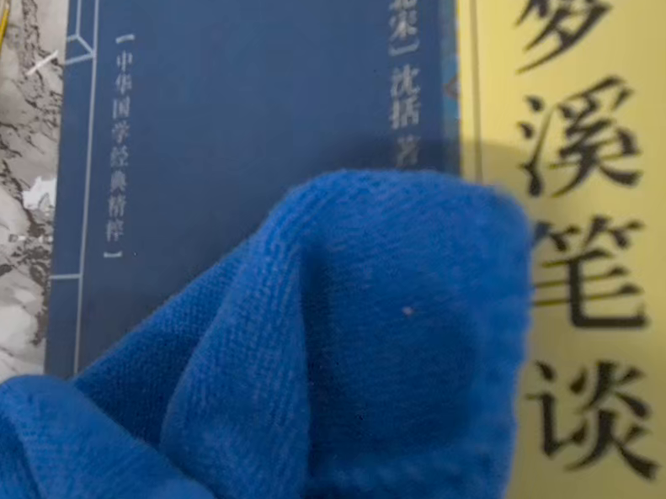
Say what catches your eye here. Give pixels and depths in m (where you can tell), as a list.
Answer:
- blue cloth (209, 480)
- dark blue book (251, 87): 0.117 m

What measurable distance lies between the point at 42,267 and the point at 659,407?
0.125 meters

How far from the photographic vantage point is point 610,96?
9.8 centimetres

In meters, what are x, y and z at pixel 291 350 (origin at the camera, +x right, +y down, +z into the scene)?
(-0.007, 0.014, 0.087)

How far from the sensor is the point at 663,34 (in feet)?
0.322

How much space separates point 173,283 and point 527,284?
64 millimetres

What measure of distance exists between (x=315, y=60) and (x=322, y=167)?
0.067 ft

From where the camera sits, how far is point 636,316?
0.303 feet

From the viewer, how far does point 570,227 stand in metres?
0.097

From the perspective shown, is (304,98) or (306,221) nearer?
(306,221)

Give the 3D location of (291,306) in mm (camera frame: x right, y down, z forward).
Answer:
(-7, 8, 88)

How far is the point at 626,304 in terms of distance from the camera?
3.65 inches

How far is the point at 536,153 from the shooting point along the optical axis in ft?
0.327

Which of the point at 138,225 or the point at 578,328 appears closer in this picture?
the point at 578,328

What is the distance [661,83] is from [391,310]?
0.158 feet

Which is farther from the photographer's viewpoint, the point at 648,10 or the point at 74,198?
the point at 74,198

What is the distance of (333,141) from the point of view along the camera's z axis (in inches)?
4.33

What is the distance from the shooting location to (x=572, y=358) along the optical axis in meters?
0.094
